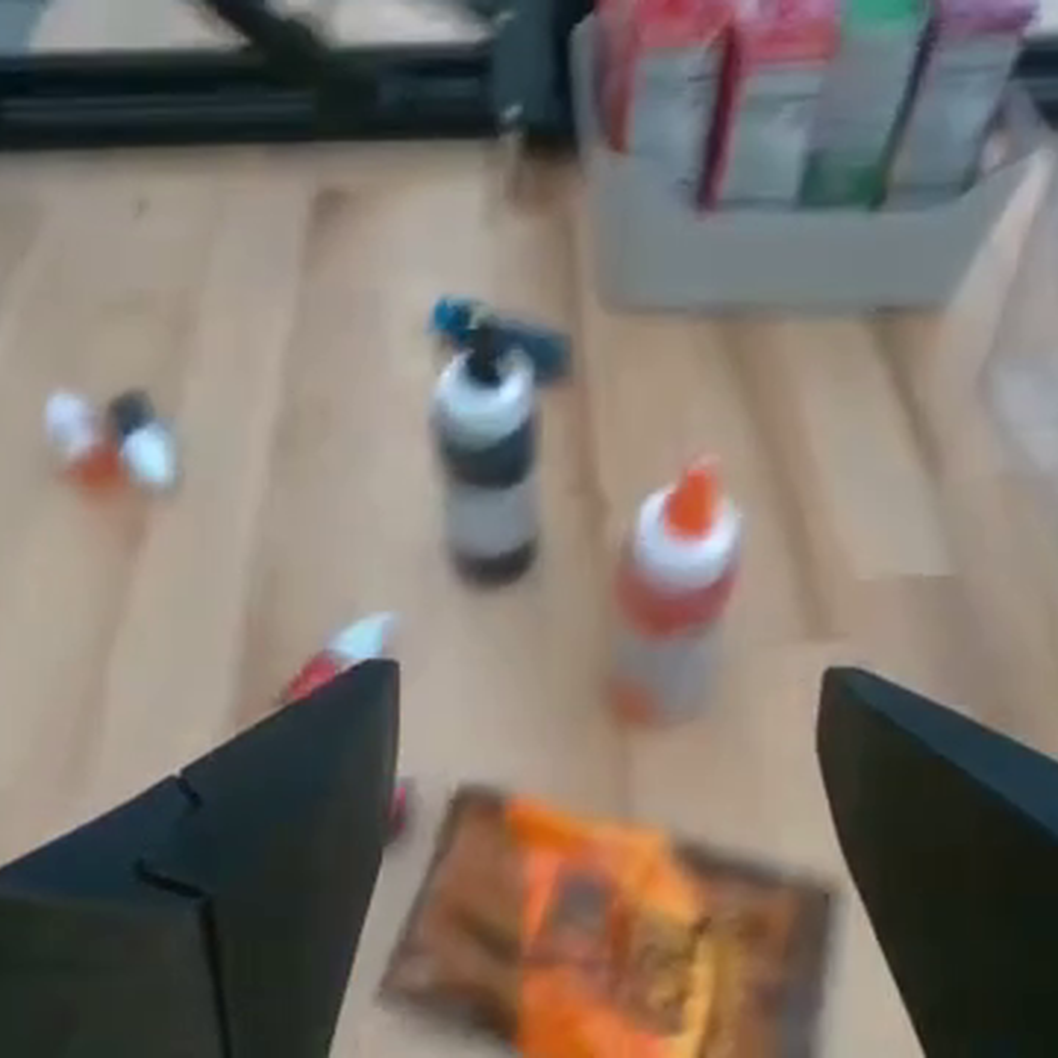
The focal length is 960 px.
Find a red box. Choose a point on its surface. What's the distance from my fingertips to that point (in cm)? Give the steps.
Where the fingertips would meet: at (631, 697), depth ≈ 10.9 cm
Red box: at (765, 86), depth ≈ 39.1 cm
Ahead = object depth - fingertip depth = 39.1 - 10.9 = 28.2 cm
Right of the fingertips ≈ 8.3 cm
Down from the fingertips ≈ -20.3 cm
Straight-line distance = √(ahead² + right² + down²) = √(28.2² + 8.3² + (-20.3)²) = 35.7 cm
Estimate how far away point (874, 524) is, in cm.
38.4
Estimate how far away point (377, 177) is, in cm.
52.2
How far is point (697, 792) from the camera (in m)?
0.319
